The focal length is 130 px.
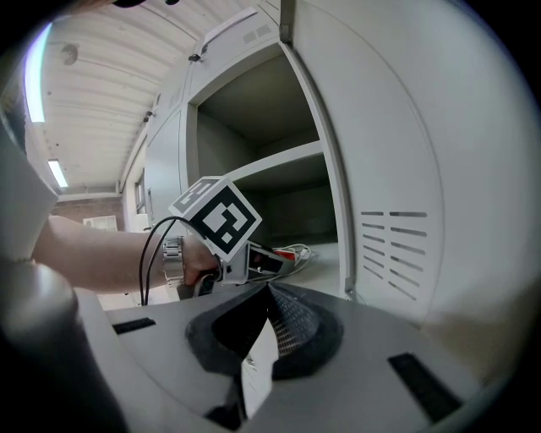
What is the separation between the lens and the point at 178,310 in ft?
0.155

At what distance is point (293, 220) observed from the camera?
0.567 metres

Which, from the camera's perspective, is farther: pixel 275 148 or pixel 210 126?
pixel 275 148

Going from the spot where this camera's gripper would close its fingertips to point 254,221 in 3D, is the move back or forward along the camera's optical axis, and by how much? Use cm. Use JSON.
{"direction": "forward", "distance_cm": 4.1}

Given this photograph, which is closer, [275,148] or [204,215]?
[204,215]

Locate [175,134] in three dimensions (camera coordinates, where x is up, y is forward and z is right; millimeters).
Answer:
(205, 238, -234)

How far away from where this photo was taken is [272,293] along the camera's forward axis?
0.310 ft

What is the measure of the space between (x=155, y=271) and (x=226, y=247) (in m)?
0.107

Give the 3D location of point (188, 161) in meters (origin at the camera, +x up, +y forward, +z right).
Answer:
(0.115, 0.226, -0.169)

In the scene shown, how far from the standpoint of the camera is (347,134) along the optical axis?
0.099 meters

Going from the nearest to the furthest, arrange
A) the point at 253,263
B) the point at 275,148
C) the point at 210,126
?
1. the point at 253,263
2. the point at 210,126
3. the point at 275,148

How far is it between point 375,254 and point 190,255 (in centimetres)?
19.6

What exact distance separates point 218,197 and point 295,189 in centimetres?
44.3

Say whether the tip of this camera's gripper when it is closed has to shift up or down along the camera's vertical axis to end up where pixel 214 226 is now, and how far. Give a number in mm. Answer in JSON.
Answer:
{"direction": "up", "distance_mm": 44}

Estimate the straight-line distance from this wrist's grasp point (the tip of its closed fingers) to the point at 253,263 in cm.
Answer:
6.0

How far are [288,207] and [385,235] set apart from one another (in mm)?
494

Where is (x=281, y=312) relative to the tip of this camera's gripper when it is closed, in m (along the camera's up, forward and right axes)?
(-0.017, -0.025, 0.015)

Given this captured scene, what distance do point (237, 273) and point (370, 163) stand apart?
0.172 m

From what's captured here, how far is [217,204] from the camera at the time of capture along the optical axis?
12.2cm

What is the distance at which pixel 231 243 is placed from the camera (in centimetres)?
12.9

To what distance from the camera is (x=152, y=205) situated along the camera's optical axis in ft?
1.044

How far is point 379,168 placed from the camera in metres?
0.074

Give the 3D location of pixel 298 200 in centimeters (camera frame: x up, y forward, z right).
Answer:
(7.6, 54.7, 12.3)

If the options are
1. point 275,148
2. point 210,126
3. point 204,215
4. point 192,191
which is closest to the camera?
point 204,215

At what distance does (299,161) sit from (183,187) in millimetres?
231

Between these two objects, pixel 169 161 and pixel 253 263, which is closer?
pixel 253 263

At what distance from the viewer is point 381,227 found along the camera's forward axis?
8.2cm
